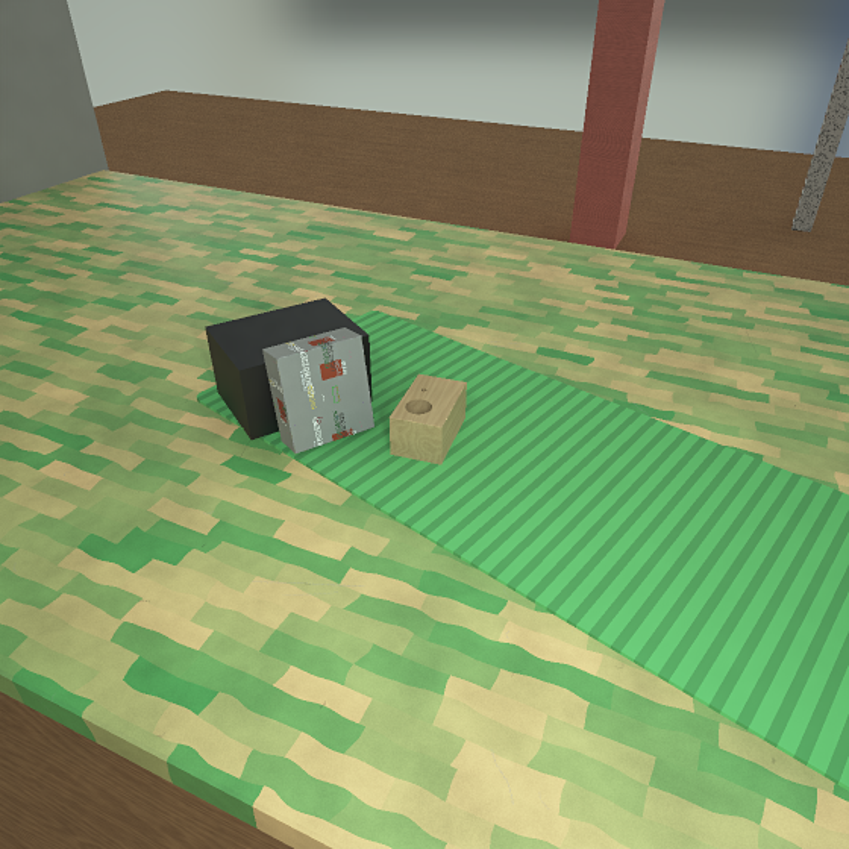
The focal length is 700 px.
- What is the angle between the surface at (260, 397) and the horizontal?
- About 90°
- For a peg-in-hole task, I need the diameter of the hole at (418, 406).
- About 0.9 in
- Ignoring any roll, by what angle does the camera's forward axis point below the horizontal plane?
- About 35°
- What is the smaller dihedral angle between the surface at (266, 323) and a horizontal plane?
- About 0°
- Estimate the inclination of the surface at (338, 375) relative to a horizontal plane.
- About 79°
